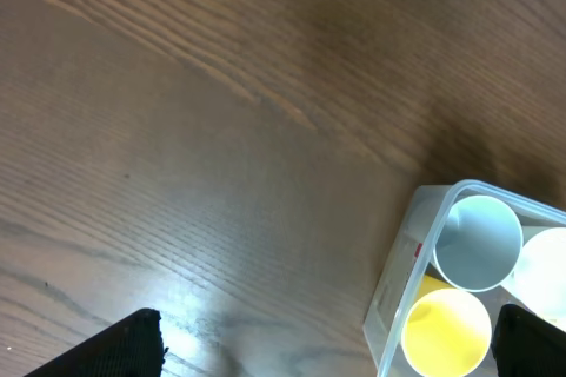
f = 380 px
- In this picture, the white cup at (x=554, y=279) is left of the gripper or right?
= right
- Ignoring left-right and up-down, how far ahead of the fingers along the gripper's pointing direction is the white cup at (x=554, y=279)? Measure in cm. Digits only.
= 18
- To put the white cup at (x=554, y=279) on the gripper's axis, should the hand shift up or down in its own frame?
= down
